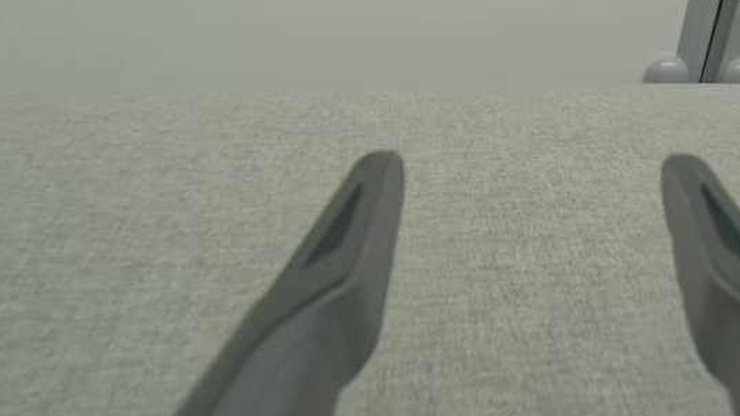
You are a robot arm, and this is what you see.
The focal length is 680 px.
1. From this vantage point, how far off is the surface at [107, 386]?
14.6 cm.
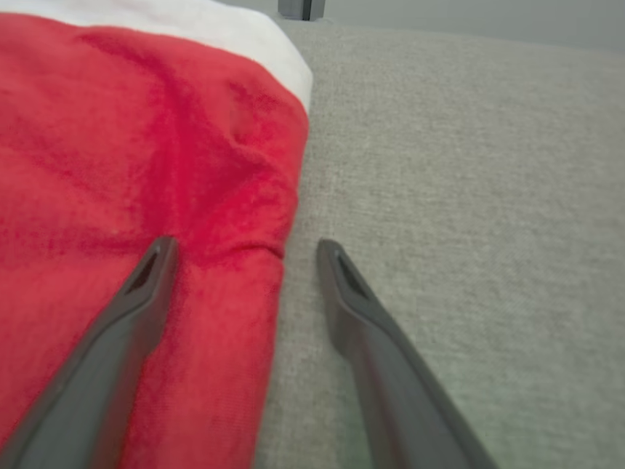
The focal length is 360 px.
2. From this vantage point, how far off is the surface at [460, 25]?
47.7 cm.
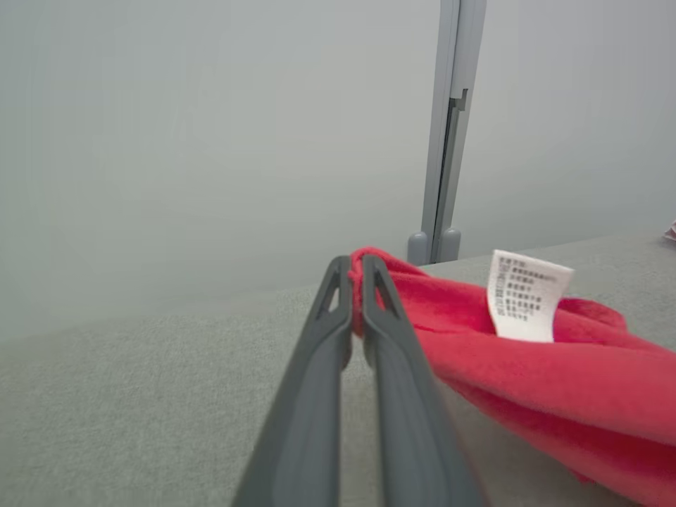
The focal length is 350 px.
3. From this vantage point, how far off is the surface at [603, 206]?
66.2 cm.
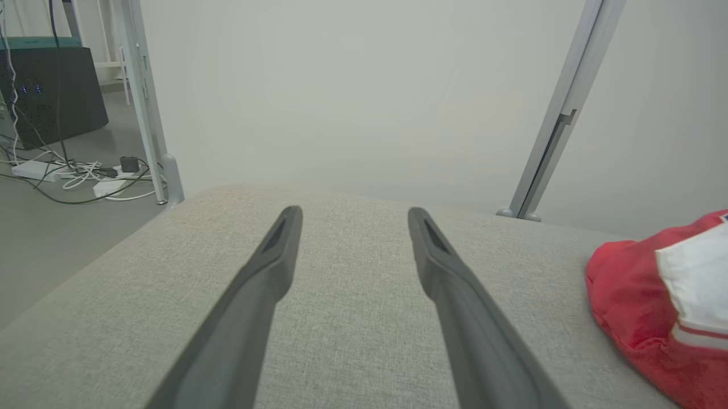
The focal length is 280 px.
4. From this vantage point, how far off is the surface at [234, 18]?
60.7 cm.
